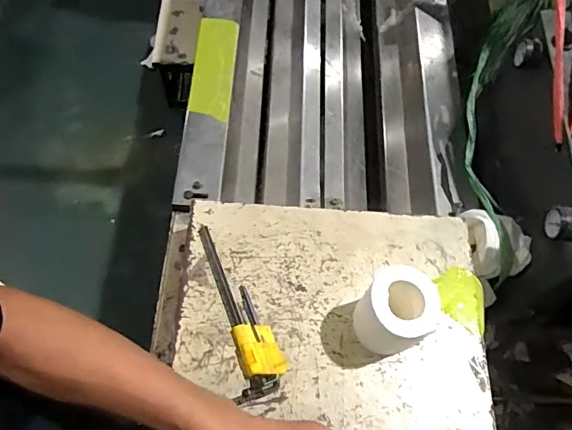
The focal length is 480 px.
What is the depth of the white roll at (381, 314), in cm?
55.2
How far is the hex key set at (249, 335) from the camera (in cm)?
58.6
